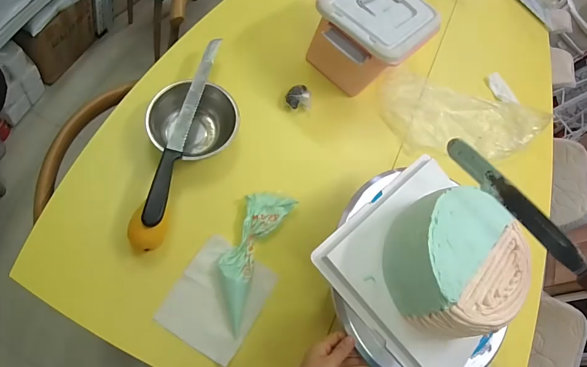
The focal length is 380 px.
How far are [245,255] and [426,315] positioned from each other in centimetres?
27.0

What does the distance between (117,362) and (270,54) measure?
0.981m

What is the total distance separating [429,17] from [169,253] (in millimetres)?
660

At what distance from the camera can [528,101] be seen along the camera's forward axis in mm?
1017

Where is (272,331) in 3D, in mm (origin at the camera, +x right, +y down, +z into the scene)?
(-35, 214, 523)

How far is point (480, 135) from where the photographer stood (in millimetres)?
851

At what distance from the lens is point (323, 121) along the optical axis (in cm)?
71.0

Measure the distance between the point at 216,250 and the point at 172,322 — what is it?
0.125m

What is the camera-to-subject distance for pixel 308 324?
0.545 metres

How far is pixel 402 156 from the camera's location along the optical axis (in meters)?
0.752

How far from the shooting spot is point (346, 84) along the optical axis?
2.490ft

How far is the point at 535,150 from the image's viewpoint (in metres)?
0.941

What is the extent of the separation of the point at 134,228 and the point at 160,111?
0.623ft

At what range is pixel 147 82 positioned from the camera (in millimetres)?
621

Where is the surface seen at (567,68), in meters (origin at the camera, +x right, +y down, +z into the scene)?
(1.145, -0.568, 1.275)

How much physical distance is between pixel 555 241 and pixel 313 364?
11.95 inches

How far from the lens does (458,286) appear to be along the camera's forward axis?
1.269ft

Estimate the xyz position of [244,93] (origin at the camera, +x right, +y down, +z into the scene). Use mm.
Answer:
(-92, -166, 677)
